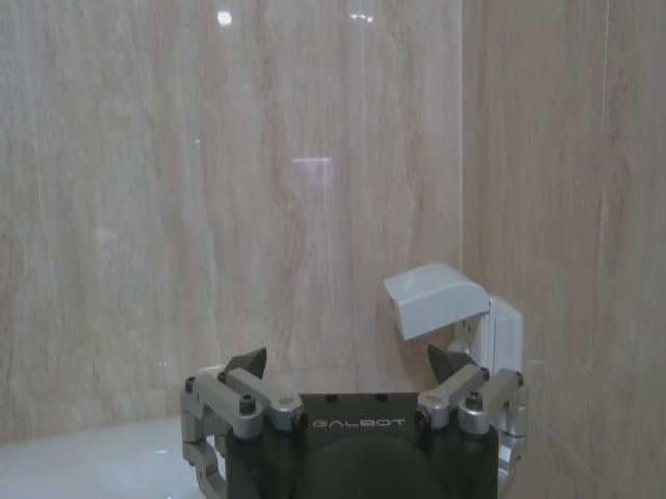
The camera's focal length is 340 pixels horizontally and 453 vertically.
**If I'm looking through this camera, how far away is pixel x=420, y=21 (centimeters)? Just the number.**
43.6

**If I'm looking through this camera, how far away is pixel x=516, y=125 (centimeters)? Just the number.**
39.6

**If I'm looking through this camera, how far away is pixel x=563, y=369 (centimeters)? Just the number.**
33.5

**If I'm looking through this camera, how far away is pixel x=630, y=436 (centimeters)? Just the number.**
27.0

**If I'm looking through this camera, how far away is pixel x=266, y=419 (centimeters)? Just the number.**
12.0

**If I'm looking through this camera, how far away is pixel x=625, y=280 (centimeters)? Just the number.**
26.8

